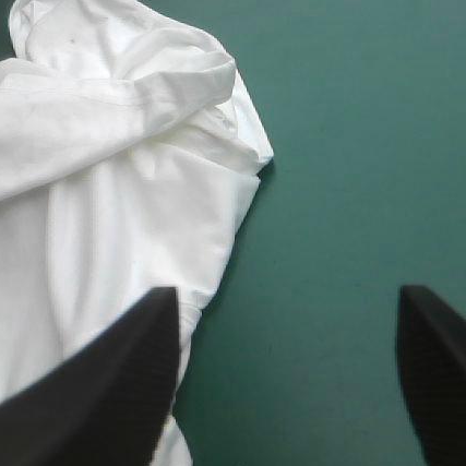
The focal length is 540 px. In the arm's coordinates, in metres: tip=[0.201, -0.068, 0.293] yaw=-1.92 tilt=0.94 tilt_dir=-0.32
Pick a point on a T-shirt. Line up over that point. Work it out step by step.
T-shirt: pixel (107, 176)
Going straight down, the gripper lands at: (310, 454)
Offset right in the picture ≈ -0.144 m
Offset up in the picture ≈ 0.191 m
Picture right, in the arm's axes = (cos(yaw), sin(yaw)) = (cos(-1.92), sin(-1.92)) = (-0.342, -0.940)
Picture up, in the arm's axes = (-sin(yaw), cos(yaw)) = (0.940, -0.342)
Move = offset right · picture right + offset up · picture up = -0.144 · (-0.342, -0.940) + 0.191 · (0.940, -0.342) = (0.229, 0.070) m
New position = tip + move = (0.201, -0.068) + (0.229, 0.070) = (0.430, 0.002) m
Length of the move = √(0.229² + 0.070²) = 0.239 m
Lined up before moving (within 0.02 m)? 0.239 ≥ 0.02, so no
